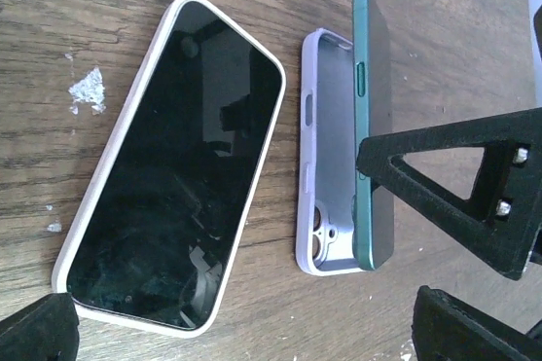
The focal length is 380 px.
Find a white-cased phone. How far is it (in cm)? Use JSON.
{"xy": [175, 167], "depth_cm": 17.1}
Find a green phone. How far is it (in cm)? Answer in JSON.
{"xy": [371, 130], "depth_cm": 18.8}
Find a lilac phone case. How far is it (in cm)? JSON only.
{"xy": [328, 183], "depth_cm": 24.6}
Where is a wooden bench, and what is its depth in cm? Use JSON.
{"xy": [15, 54], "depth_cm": 14.4}
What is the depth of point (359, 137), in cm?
18.7
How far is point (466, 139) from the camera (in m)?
0.154
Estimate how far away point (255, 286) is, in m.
0.210
